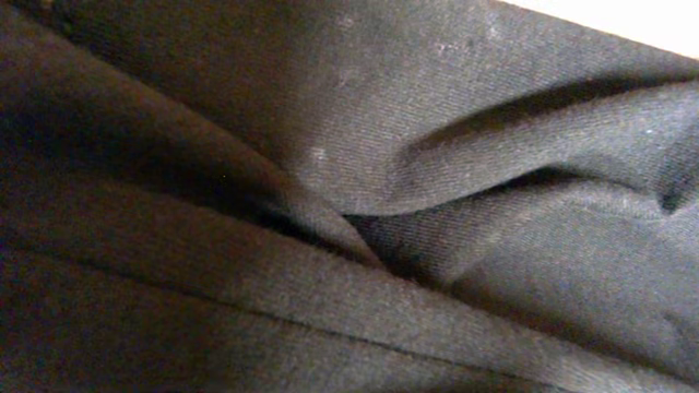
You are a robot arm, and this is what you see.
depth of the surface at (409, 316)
about 2.3 inches

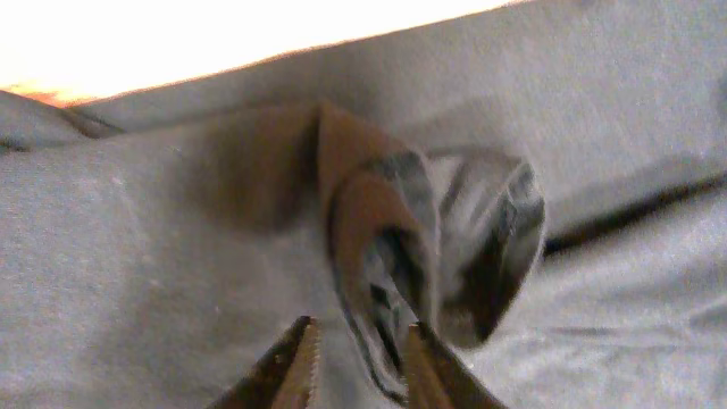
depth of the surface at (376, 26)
about 5.8 inches

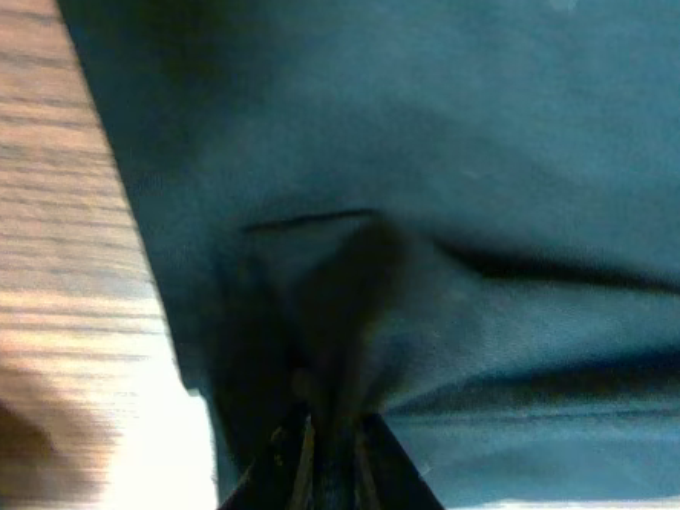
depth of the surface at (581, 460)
about 6.7 inches

